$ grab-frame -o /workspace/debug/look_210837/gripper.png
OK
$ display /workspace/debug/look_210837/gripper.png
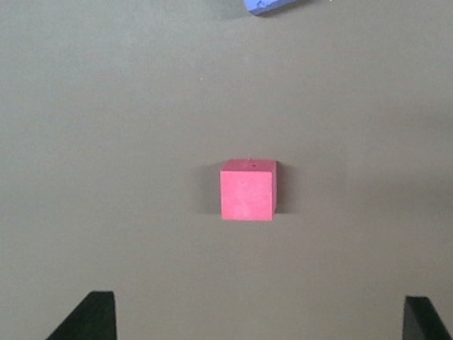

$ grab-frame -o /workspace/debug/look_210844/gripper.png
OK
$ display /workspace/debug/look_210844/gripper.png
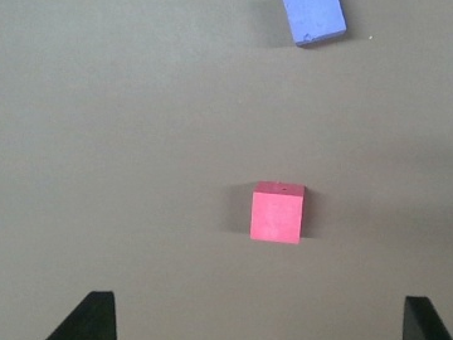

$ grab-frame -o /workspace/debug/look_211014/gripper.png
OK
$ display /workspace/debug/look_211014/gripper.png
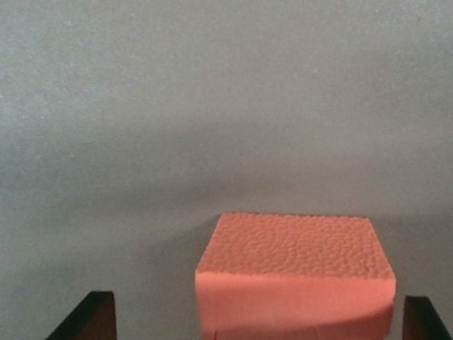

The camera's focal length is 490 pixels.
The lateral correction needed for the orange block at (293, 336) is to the right.
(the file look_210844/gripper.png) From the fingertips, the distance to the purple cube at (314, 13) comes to 44 cm.
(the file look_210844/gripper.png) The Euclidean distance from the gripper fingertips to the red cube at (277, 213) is 42 cm.
